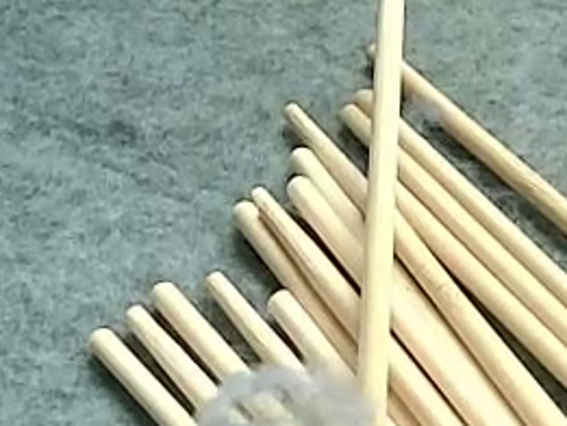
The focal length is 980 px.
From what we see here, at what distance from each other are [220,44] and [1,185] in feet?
0.207

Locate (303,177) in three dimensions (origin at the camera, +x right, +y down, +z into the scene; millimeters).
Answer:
(4, -8, 213)

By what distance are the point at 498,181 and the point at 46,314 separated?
102mm

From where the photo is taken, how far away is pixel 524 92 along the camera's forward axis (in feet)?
0.770

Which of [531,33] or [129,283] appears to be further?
[531,33]

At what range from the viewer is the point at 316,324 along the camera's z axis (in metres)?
0.190

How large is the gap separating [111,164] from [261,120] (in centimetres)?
3.6

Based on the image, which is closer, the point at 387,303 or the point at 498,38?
the point at 387,303

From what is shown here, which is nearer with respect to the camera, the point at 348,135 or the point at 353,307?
the point at 353,307

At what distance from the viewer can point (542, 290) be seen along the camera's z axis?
19.7cm

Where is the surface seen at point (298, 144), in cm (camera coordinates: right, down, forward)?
(0.3, -1.5, 22.4)

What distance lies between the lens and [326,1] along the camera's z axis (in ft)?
0.821

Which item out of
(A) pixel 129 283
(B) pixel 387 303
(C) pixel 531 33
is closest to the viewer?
(B) pixel 387 303

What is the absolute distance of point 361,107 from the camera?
22.4cm

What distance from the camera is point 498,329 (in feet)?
0.644

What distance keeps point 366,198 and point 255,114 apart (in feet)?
0.122

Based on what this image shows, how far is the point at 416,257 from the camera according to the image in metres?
0.197

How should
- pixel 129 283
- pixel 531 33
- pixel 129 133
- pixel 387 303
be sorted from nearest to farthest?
pixel 387 303 → pixel 129 283 → pixel 129 133 → pixel 531 33

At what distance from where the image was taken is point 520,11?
25.0 cm

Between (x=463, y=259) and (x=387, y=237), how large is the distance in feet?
0.073

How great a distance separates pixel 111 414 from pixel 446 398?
64 millimetres

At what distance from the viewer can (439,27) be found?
246mm

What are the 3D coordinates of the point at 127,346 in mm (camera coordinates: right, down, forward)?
(-31, 27, 193)
